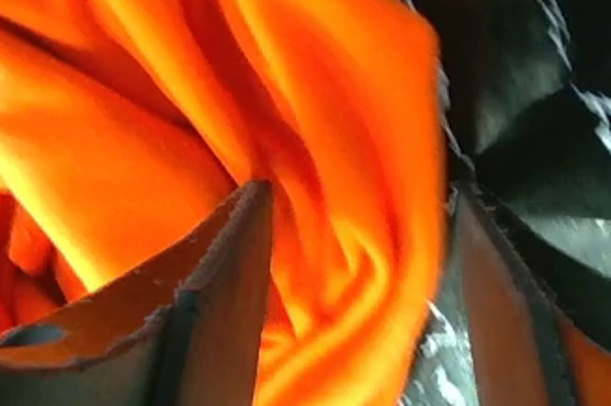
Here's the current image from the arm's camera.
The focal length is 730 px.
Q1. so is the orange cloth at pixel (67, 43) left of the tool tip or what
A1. Yes

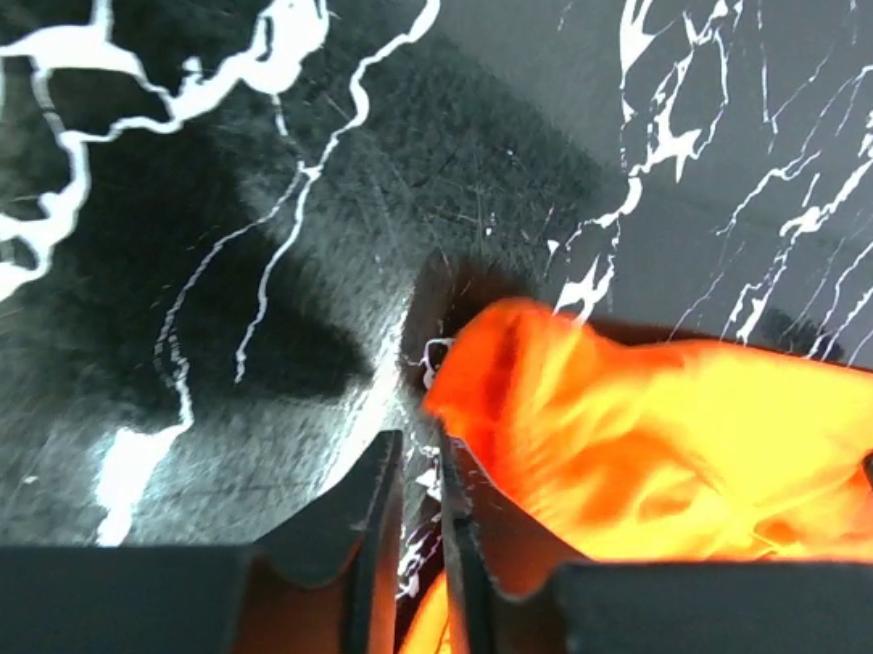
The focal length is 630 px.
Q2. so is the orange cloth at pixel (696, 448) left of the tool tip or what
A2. No

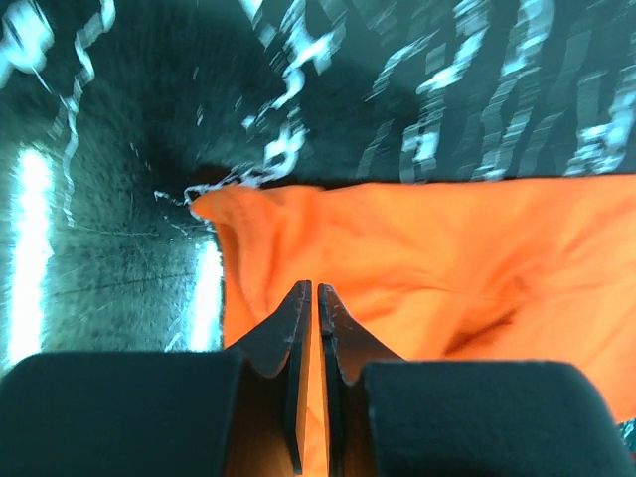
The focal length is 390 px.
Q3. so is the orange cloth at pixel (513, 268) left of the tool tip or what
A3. No

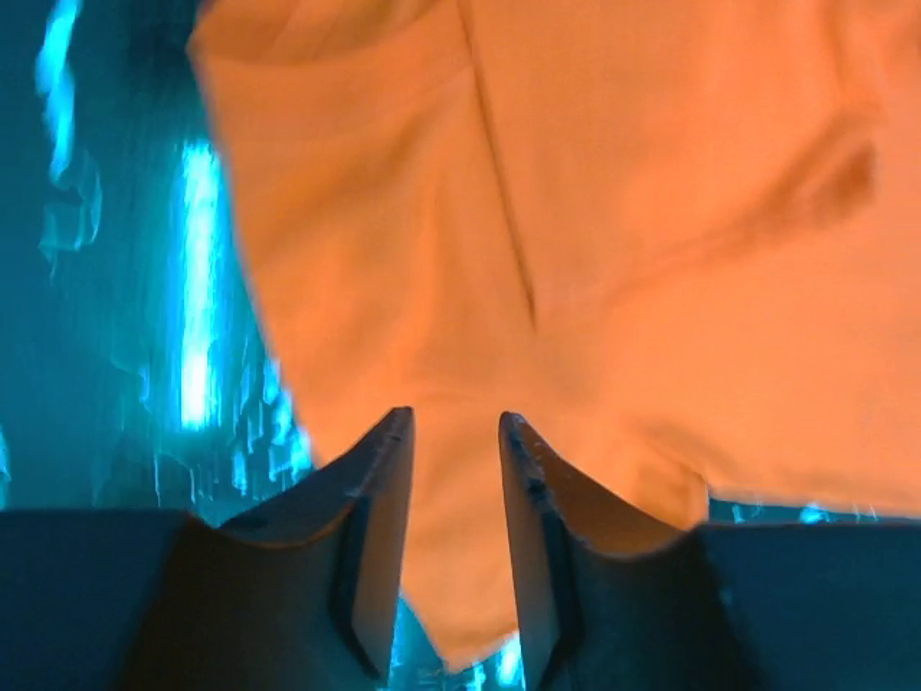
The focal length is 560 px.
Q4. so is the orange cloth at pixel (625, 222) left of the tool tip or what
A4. No

